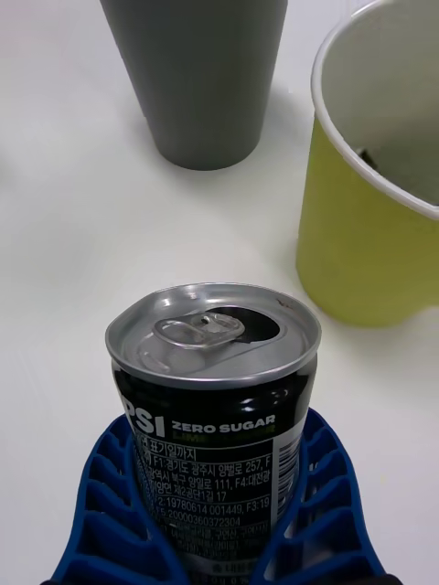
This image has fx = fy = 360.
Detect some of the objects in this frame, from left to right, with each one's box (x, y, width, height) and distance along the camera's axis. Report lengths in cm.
gray cup: [102, 0, 186, 170], 33.9 cm
yellow-green paper cup: [297, 0, 142, 326], 24.3 cm

